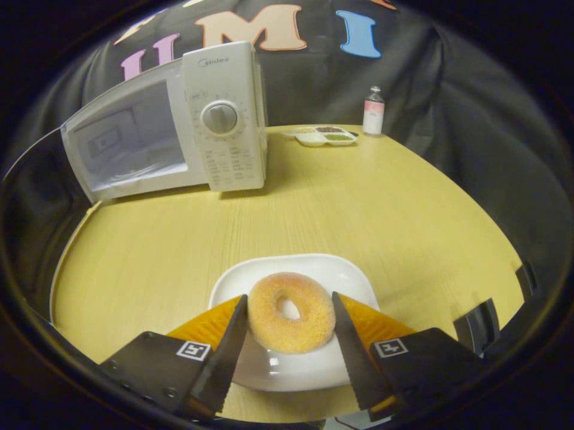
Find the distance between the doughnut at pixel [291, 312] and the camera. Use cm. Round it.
12 cm
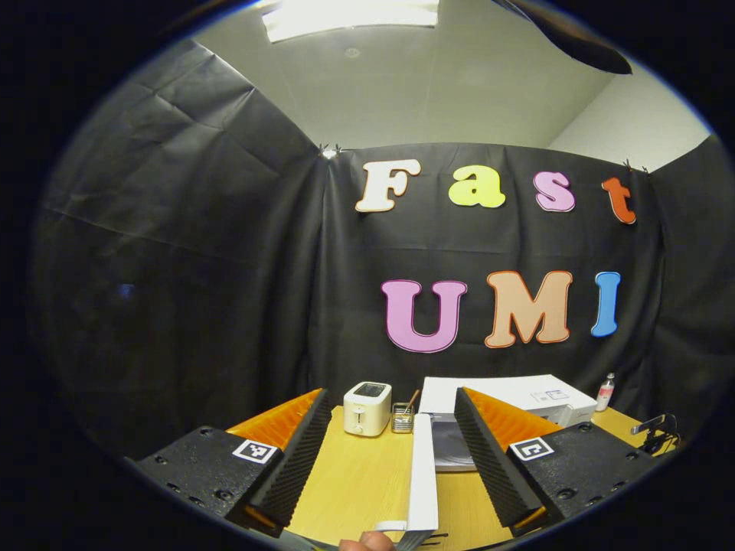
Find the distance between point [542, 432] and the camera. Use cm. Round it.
7 cm
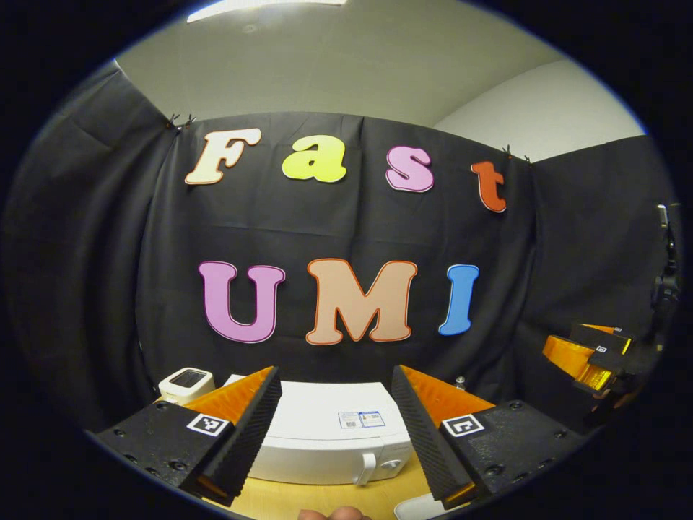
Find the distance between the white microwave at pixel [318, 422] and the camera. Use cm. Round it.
34 cm
